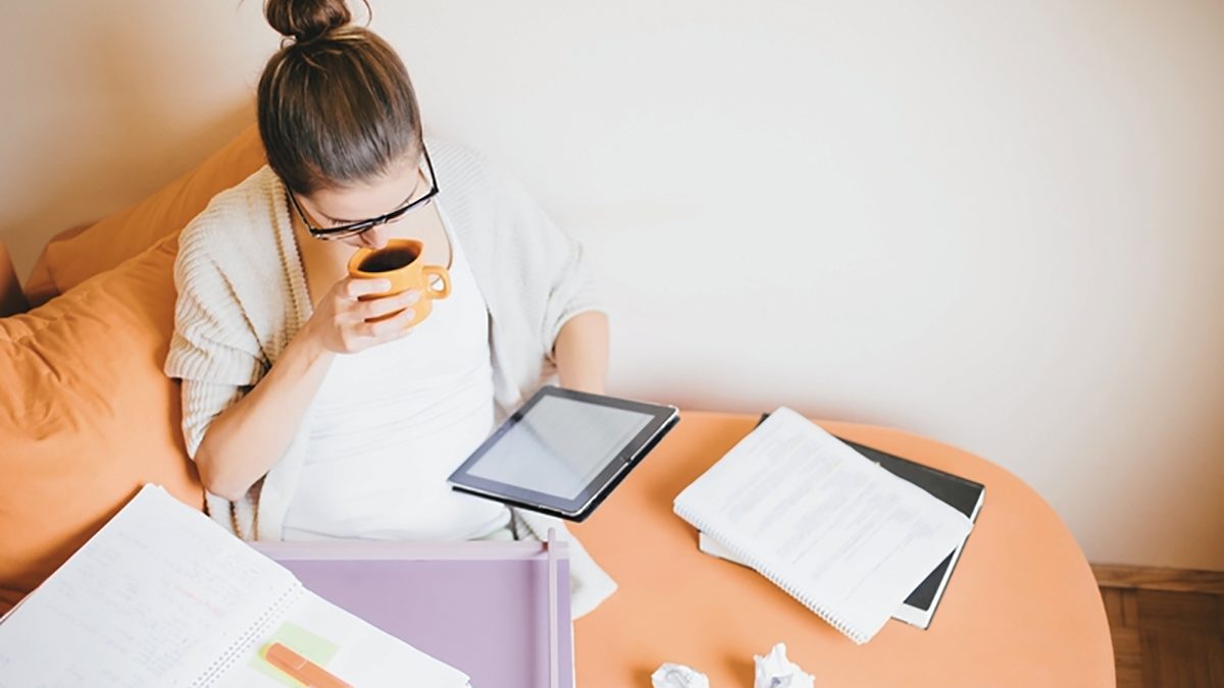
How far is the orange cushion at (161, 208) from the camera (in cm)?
141.0
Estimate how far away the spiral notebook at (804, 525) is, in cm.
125.1
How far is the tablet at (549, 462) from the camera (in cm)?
124.4
